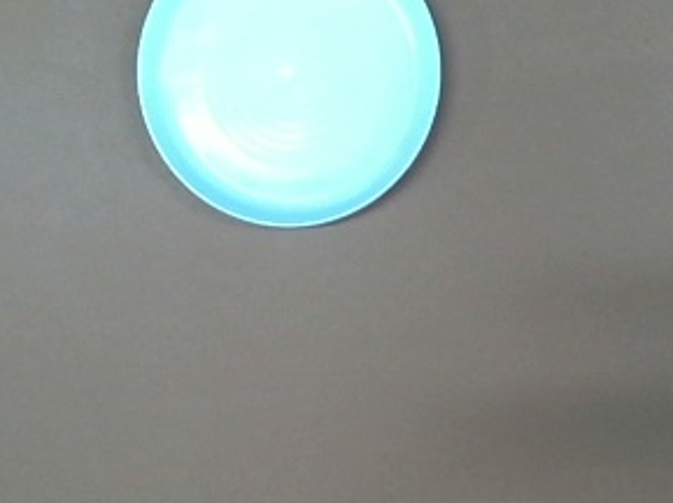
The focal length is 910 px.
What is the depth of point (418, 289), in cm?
58.0
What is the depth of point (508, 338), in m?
0.581
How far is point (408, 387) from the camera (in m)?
0.587
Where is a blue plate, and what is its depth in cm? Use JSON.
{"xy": [289, 68], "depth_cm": 56.4}
